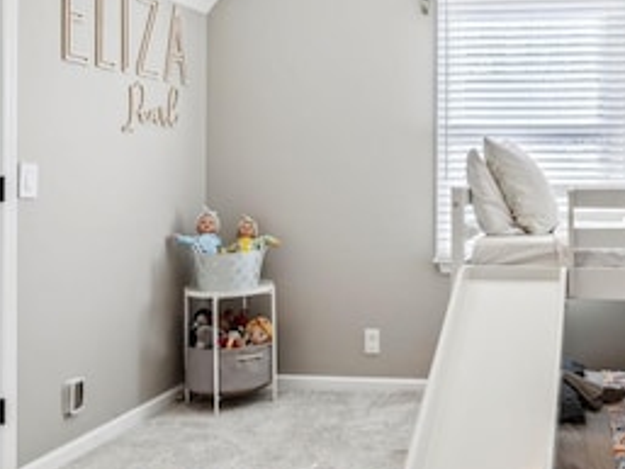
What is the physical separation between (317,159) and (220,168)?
538 mm

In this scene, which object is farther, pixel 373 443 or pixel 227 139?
pixel 227 139

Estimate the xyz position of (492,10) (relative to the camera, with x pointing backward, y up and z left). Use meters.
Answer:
(-3.91, 1.13, -0.90)

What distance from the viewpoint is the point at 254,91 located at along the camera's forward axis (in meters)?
4.37

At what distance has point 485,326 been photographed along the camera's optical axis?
2.62 metres

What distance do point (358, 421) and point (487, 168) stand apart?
1424 mm

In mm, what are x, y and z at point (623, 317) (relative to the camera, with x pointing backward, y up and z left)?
(-3767, -414, -1517)

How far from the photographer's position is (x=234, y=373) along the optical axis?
4006 mm

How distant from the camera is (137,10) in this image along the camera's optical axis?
12.5 ft

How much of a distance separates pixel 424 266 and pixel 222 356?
41.7 inches

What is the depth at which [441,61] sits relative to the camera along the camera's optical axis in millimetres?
4028

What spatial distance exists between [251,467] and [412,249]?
1392 millimetres

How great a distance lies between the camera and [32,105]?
128 inches

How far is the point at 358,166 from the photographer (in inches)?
166

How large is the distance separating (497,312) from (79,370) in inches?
71.1

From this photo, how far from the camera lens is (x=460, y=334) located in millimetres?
2615

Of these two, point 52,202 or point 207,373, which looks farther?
point 207,373

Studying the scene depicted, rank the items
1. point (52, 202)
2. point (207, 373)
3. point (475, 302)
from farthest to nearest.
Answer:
point (207, 373), point (52, 202), point (475, 302)

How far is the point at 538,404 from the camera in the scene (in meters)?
2.30

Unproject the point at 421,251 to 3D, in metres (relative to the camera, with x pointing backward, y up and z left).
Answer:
(-4.14, -0.09, -0.57)

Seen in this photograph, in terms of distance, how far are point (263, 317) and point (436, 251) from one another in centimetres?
94

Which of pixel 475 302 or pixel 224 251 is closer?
pixel 475 302

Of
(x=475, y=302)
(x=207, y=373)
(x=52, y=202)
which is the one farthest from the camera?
(x=207, y=373)
